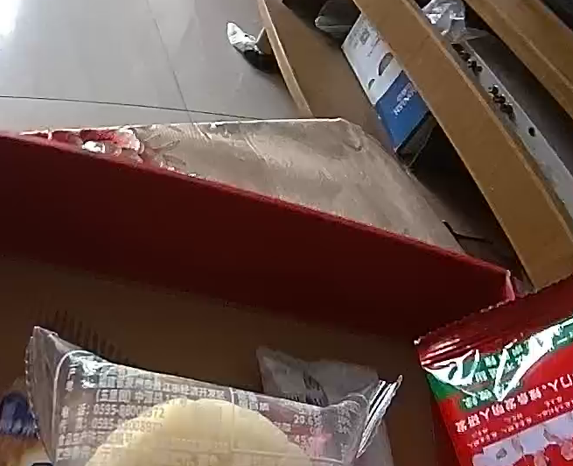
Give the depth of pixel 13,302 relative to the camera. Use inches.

It's roughly 10.7 inches from the lens.

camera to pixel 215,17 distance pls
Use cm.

Roughly 112.9 centimetres from the viewpoint.

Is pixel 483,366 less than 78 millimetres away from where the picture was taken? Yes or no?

No

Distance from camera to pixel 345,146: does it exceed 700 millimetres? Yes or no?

No

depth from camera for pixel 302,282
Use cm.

Looks like 31.7 centimetres.

